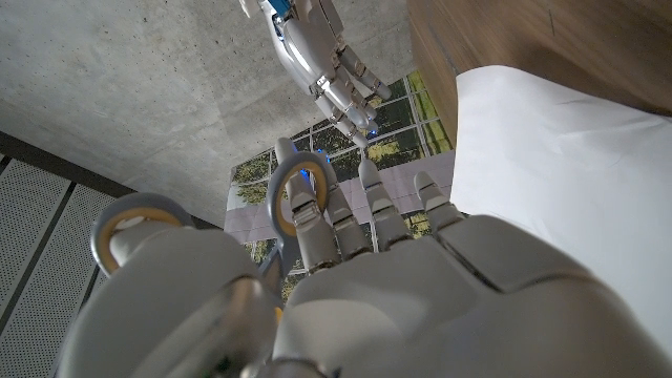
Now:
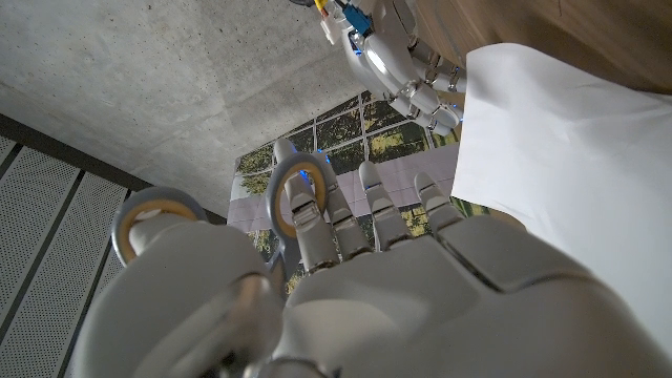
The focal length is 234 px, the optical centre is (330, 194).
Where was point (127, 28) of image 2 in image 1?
[122, 40]
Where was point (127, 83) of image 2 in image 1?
[121, 94]
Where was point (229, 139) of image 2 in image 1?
[224, 148]
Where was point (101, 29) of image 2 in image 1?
[95, 41]
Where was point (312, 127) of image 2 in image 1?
[309, 136]
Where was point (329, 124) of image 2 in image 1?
[325, 133]
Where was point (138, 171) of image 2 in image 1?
[131, 182]
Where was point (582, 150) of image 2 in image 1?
[579, 165]
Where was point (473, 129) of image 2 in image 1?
[467, 140]
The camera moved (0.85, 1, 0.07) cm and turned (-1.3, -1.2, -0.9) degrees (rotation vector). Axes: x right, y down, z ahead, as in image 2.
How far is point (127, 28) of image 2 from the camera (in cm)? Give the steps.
Match in image 1: (122, 40)
Lens distortion: small, but non-square pixels can throw off triangulation
Estimated depth ≈ 72.6 cm
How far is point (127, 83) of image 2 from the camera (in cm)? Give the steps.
Match in image 1: (121, 94)
Lens distortion: small, but non-square pixels can throw off triangulation
Estimated depth ≈ 86.5 cm
